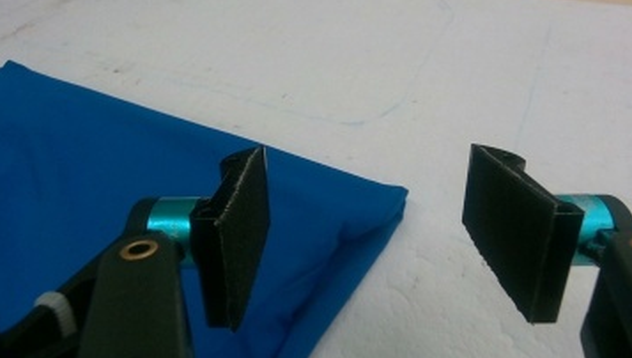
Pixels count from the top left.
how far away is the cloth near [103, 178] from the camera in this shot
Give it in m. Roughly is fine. about 0.23 meters
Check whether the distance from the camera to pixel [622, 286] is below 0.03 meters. no
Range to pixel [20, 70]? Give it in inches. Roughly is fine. about 12 inches
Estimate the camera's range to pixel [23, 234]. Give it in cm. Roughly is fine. about 21 centimeters
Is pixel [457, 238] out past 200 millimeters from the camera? no
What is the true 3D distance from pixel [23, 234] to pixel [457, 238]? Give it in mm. about 221 millimeters
